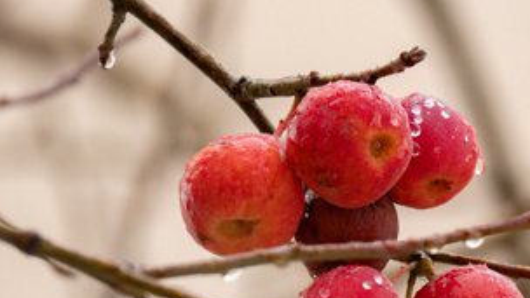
The range from the camera to the point at <312, 131> is 40 cm.
The camera sees the red crabapple near <349, 143> at a depth of 39 cm.
Looking through the camera, the point at <415, 190> is about 42 cm away.
The range from the camera to the point at <323, 149> is 39 cm.
The point at <251, 150> sits 40 cm from the camera.
distance from the point at <251, 150> to the point at <323, 149> is roughly 2 cm
